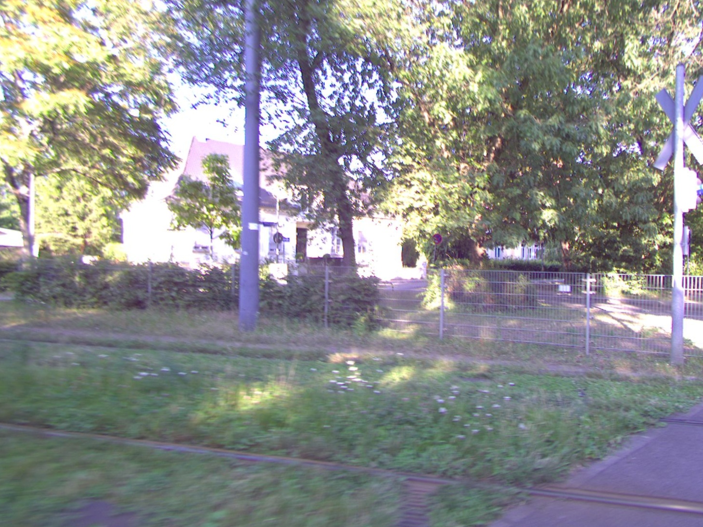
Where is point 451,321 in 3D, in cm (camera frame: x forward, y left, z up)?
(1056, -225, -126)

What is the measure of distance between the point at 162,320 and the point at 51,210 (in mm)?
35762

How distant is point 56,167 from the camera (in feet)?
62.5

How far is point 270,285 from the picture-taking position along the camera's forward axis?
11.3 m

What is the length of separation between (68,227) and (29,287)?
28.9 meters

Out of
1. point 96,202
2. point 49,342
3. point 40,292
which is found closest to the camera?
point 49,342

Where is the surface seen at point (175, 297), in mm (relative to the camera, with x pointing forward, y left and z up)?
(12241, 4361, -820)

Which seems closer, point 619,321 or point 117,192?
point 619,321

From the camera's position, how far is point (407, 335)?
359 inches

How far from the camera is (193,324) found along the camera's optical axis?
32.0ft

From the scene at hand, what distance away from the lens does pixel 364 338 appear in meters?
8.57

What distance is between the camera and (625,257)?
21901 millimetres

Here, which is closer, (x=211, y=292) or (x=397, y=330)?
(x=397, y=330)

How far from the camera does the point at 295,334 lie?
28.6 ft

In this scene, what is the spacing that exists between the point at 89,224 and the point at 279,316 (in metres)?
35.7

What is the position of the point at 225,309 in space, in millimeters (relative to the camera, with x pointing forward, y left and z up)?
(11441, 2919, -1044)

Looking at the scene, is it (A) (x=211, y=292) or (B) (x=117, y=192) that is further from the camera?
(B) (x=117, y=192)

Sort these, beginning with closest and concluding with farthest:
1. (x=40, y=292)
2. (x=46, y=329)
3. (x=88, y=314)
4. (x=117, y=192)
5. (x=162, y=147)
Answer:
(x=46, y=329), (x=88, y=314), (x=40, y=292), (x=162, y=147), (x=117, y=192)

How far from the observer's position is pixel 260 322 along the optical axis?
31.3 feet

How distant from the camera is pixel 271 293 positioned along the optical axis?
11099mm

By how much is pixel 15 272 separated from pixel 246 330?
930 cm

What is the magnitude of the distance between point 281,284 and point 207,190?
45.1ft

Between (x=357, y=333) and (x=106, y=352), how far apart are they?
4.05 m
